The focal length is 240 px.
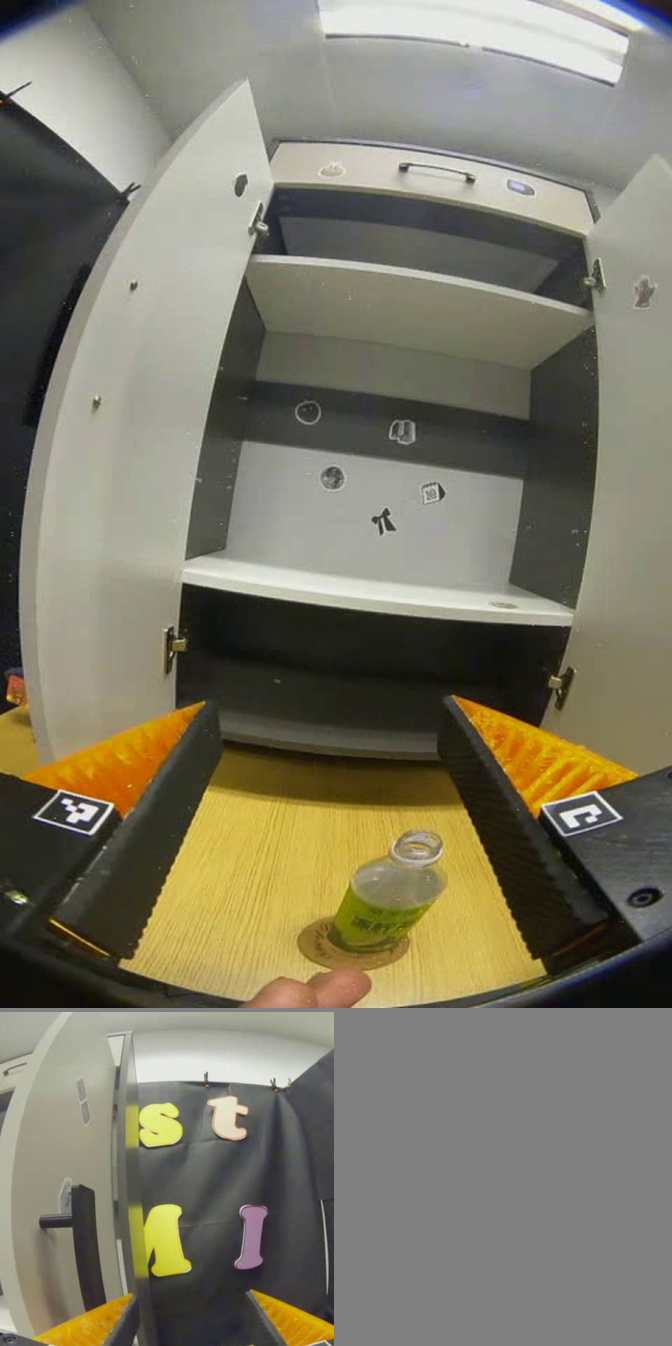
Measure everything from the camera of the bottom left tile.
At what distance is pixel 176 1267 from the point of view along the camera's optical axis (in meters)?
0.76

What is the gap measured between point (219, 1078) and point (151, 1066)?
380mm

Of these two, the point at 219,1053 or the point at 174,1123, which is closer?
the point at 174,1123

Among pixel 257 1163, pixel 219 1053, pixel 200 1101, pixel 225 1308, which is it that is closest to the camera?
pixel 225 1308

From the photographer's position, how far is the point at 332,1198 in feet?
2.50

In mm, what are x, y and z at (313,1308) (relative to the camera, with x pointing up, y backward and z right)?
(-635, -707, 654)

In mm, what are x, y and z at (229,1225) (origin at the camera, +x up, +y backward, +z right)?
(-194, -814, 233)

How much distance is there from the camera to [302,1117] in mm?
937

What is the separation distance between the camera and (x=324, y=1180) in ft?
2.66

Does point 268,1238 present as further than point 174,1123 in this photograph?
No

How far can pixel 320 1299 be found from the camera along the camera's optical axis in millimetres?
712

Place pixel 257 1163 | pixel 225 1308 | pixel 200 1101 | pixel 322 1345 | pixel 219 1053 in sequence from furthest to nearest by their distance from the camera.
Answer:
pixel 219 1053
pixel 200 1101
pixel 257 1163
pixel 225 1308
pixel 322 1345

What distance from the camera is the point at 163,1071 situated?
1.14 m

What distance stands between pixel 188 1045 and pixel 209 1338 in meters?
1.79

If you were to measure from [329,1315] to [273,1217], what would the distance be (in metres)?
0.62

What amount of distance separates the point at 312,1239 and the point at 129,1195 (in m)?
0.83

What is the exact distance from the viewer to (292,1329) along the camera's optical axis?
7.5cm

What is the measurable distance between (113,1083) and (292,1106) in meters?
0.97

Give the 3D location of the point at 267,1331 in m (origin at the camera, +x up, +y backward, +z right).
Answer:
(-0.084, -0.080, 0.049)

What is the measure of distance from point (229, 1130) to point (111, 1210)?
77.7 centimetres

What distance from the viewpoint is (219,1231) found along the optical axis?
0.81 metres

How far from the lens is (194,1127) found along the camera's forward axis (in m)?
0.97

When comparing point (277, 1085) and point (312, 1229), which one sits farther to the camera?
point (277, 1085)
